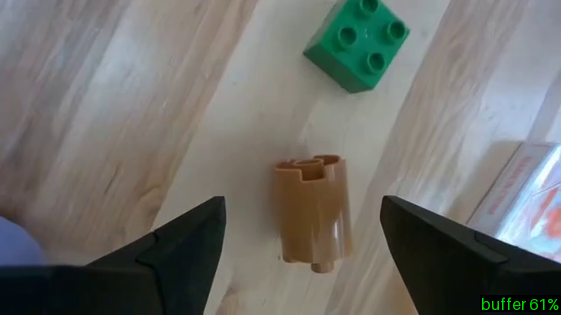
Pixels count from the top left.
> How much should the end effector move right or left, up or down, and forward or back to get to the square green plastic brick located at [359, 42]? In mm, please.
19 mm right, 61 mm up and 21 mm forward to get there.
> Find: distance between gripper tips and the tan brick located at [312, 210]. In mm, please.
Around 5 mm, I'd say.
